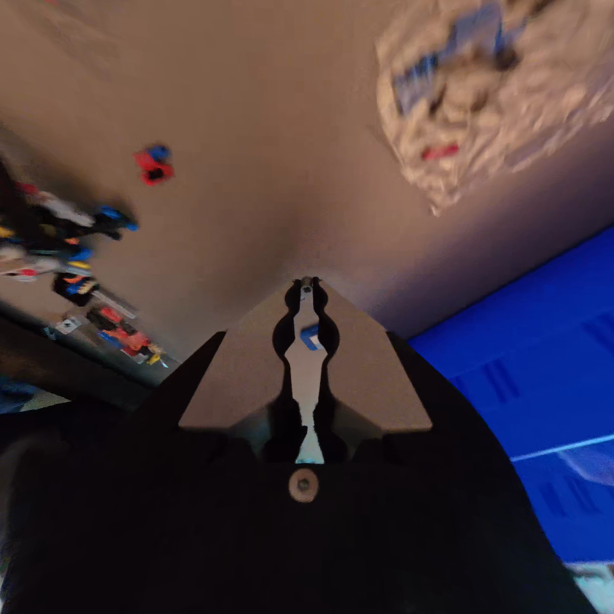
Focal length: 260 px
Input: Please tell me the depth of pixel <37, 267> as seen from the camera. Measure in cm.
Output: Roughly 13.3 centimeters.
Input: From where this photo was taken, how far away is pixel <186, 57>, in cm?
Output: 11.4 centimeters, roughly.
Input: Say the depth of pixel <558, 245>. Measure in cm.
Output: About 15.3 centimeters from the camera.
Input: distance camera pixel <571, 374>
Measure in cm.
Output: Its depth is about 11.3 centimeters.
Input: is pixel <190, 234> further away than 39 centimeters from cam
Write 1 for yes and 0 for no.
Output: 0
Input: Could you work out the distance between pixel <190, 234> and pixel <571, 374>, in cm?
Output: Best guess: 21.5 centimeters.
